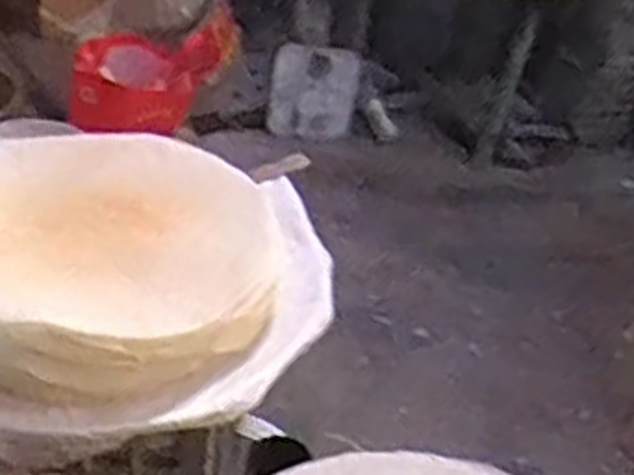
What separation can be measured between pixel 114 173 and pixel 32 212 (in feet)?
0.39

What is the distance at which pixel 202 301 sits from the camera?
102.2 centimetres

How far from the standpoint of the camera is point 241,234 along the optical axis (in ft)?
3.62

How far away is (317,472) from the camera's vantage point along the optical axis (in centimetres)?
86.8

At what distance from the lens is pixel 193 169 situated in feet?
3.84

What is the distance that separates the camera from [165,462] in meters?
1.02

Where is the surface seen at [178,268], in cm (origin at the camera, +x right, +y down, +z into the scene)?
(-13.9, 3.0, 103.7)

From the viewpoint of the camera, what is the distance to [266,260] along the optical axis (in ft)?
3.61

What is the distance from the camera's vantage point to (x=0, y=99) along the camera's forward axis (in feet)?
8.59

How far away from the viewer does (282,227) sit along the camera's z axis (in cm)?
118.8

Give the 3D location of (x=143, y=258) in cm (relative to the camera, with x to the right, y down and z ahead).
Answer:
(-17.5, 2.1, 103.6)

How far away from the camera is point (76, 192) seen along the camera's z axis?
1.09 metres

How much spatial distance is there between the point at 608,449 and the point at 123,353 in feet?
4.72

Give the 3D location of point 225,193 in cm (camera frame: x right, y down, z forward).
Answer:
(-10.2, -4.8, 114.4)
